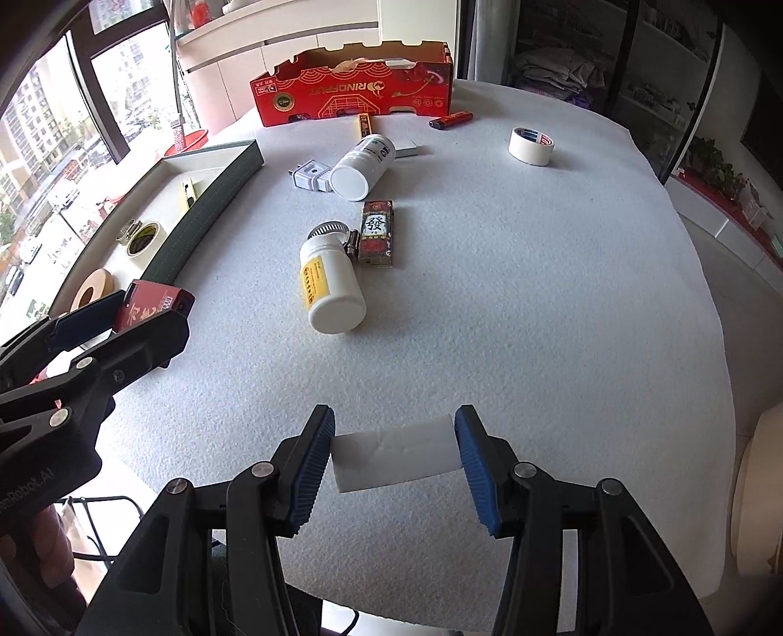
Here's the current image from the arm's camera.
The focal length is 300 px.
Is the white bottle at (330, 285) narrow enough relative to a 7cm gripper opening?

Yes

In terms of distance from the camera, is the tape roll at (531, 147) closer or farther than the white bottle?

Farther

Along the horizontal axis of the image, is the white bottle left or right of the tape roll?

Left

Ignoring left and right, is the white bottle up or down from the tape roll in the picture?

Down

